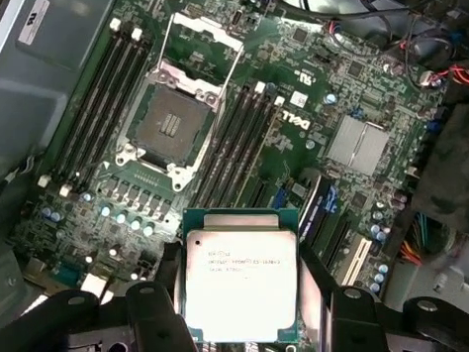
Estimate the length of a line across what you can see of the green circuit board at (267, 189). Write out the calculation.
Physical size ≈ 29.8 cm
Opposite edges: (70, 101), (374, 238)
Apparent size = √((374 − 70)² + (238 − 101)²) = 333 px
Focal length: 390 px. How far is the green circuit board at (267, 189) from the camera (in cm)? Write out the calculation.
Distance from the camera = focal length × physical size / apparent size = 390 × 29.8 / 333 = 34.9 cm
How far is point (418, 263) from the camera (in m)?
0.311
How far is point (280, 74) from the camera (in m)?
0.353
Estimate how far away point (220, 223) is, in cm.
15.1
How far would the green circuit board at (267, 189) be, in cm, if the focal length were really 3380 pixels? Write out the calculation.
Distance from the camera = focal length × physical size / apparent size = 3380 × 29.8 / 333 = 302.5 cm
